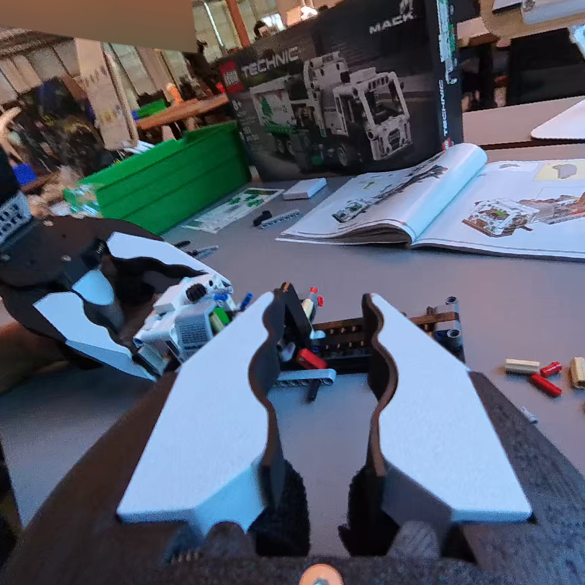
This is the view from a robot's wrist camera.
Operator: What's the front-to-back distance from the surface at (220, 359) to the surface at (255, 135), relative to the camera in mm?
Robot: 558 millimeters.
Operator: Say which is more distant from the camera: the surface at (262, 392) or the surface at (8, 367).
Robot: The surface at (8, 367).
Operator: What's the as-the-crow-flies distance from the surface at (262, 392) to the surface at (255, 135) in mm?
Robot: 624 millimeters.
